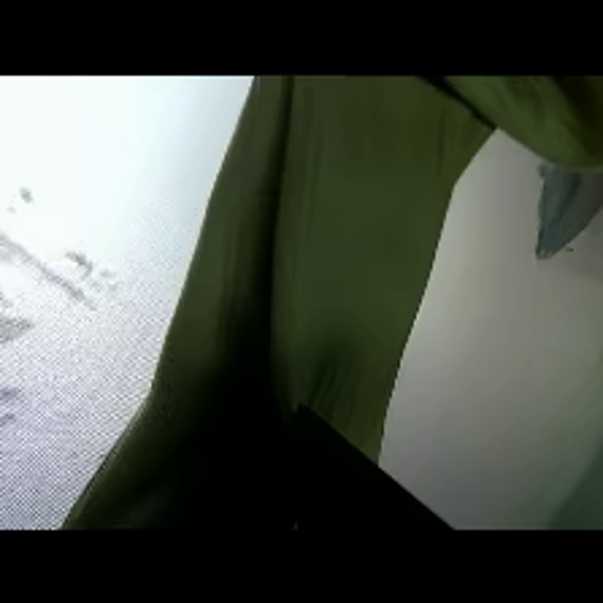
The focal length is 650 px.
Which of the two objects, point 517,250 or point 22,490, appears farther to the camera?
point 517,250

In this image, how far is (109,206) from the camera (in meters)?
0.143

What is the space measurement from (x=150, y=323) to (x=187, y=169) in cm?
3.9

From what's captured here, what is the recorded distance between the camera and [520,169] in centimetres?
23.9

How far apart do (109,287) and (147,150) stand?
33 mm

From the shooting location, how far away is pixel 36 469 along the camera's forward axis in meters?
0.156

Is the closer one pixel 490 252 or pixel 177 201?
pixel 177 201

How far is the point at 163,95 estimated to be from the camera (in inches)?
5.60

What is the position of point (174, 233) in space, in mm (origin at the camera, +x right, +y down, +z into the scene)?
(-31, -16, 156)

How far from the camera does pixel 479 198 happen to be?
0.760 ft

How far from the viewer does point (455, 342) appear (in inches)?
9.91

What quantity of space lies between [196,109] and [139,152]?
0.017 meters

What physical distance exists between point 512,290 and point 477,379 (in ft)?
0.128

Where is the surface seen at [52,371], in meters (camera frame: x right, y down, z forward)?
(-0.058, 0.017, 0.150)

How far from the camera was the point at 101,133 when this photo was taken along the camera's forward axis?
0.447 ft

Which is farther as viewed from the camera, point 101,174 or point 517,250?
point 517,250

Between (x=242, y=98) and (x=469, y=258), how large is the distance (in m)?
0.117

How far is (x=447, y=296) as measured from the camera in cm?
23.9

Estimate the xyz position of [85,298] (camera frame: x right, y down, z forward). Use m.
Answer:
(-0.050, -0.001, 0.149)

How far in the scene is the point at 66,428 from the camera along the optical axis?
157 mm

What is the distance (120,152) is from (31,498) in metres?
0.087
